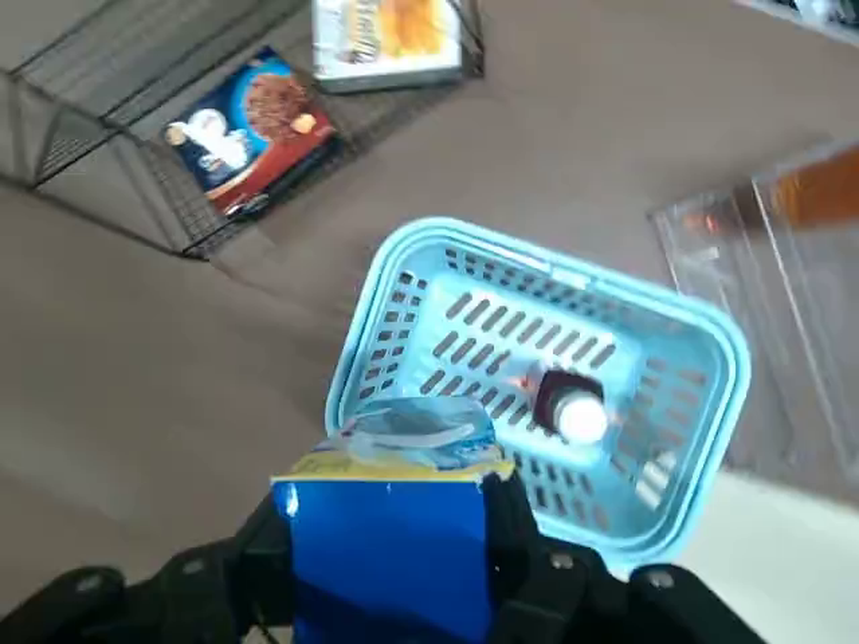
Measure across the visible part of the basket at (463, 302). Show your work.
Real size ≈ 32.1 cm
Edges: (355, 314), (720, 460)
Apparent size = √((720 − 355)² + (460 − 314)²) = 393 px
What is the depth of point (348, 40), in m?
0.562
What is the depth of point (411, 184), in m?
0.609
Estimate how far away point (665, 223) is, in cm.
58.3
